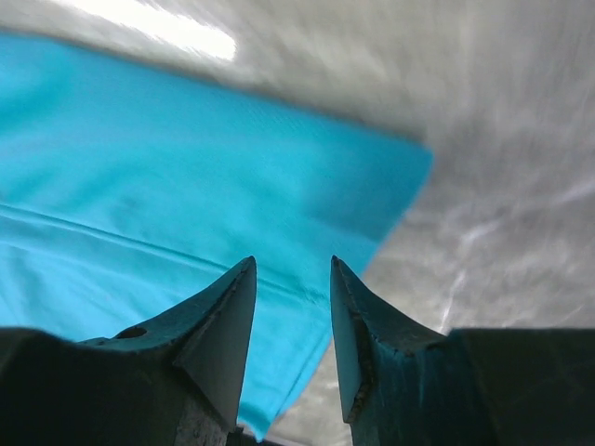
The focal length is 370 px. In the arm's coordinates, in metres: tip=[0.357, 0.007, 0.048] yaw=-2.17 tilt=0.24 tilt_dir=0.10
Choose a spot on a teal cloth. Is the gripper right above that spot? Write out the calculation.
Teal cloth: pixel (145, 177)
Spot straight below the gripper: (305, 214)
Error right in the image ≈ -0.076 m
Error up in the image ≈ 0.017 m
Image right, in the arm's axes = (cos(yaw), sin(yaw)) = (cos(-2.17), sin(-2.17)) = (-0.564, -0.826)
Image up, in the arm's axes = (-sin(yaw), cos(yaw)) = (0.826, -0.564)
Move = error right * image right + error up * image up = -0.076 * (-0.564, -0.826) + 0.017 * (0.826, -0.564) = (0.057, 0.053) m
Goal = tip + move = (0.357, 0.007) + (0.057, 0.053) = (0.414, 0.060) m
Length of the move = sqrt(0.057^2 + 0.053^2) = 0.078 m
Lined up (within 0.02 m)? 0.078 >= 0.02, so no
